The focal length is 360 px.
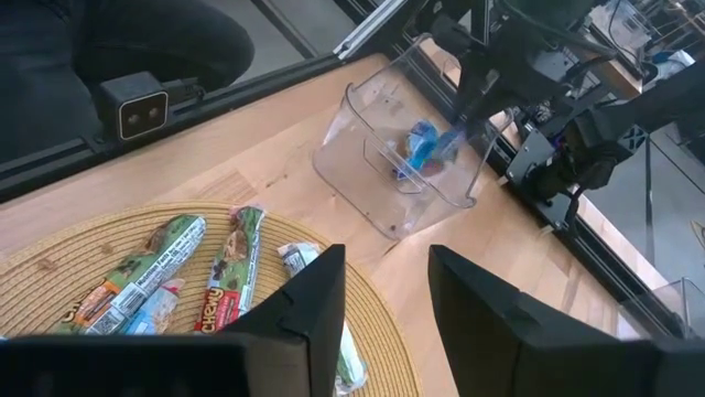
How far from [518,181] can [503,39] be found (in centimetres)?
28.3

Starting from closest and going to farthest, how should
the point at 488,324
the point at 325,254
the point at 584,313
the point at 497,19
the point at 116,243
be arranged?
1. the point at 488,324
2. the point at 325,254
3. the point at 116,243
4. the point at 497,19
5. the point at 584,313

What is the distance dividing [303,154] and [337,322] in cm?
33.9

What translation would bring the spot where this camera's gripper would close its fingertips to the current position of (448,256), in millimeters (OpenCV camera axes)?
(14, -4, -19)

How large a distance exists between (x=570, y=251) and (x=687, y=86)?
0.277 m

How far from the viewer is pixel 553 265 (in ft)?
1.786

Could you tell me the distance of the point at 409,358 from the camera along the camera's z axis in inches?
13.68

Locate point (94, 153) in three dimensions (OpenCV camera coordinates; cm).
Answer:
(-21.5, -3.6, 29.5)

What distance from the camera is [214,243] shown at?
307 millimetres

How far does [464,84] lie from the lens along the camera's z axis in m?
0.391

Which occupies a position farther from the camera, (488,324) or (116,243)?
(116,243)

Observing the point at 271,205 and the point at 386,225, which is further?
the point at 386,225

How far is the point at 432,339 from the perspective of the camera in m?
0.374

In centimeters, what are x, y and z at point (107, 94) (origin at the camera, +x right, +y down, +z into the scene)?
(-19.0, -8.0, 27.5)

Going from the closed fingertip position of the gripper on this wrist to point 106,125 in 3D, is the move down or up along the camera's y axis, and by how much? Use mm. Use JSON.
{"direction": "up", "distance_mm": 78}

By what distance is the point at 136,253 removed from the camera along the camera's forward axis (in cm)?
25.9

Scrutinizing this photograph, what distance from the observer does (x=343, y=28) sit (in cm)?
62.5

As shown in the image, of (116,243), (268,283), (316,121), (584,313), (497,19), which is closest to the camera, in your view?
(116,243)

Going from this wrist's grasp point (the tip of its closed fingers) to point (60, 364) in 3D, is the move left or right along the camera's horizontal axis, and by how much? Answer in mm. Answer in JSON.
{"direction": "left", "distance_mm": 39}

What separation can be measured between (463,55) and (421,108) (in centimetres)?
21.2

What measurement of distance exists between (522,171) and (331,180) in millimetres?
356

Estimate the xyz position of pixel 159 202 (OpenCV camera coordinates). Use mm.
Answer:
(-166, 4, 307)

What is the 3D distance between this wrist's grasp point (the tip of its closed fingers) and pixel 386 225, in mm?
302

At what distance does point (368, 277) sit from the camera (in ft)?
1.215

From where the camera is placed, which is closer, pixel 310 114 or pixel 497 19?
pixel 497 19

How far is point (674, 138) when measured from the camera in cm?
399.5

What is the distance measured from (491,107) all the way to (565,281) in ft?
1.048
